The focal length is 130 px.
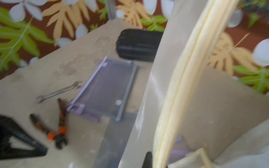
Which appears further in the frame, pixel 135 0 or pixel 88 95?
pixel 135 0

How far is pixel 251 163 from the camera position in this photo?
20.7 cm

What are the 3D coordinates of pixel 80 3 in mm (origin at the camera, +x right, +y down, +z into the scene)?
(-254, -364, 685)

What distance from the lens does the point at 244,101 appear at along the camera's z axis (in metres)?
0.424

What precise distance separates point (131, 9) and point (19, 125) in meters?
0.659

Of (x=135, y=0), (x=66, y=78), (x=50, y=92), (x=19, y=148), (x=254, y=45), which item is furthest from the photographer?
(x=135, y=0)

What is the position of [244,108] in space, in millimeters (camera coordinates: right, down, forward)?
(386, 80, 411)

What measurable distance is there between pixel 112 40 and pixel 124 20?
19.3 cm

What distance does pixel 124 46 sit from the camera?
0.536m

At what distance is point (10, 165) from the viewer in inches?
15.31

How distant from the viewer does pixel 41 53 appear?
674mm

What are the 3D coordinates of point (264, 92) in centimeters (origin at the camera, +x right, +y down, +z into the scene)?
(50.4, 3.1, 43.9)

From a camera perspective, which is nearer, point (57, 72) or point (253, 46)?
point (253, 46)

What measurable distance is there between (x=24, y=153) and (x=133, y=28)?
0.521 meters

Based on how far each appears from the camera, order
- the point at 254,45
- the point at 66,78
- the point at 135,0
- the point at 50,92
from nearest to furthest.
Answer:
1. the point at 254,45
2. the point at 50,92
3. the point at 66,78
4. the point at 135,0

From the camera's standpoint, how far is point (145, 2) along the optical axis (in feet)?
2.023

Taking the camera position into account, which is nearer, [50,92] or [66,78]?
[50,92]

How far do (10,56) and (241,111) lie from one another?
0.900 meters

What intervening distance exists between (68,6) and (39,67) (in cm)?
28.9

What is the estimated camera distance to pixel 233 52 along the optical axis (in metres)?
0.451

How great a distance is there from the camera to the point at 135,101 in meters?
0.463

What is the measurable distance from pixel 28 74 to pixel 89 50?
0.242 m

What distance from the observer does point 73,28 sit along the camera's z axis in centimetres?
71.8
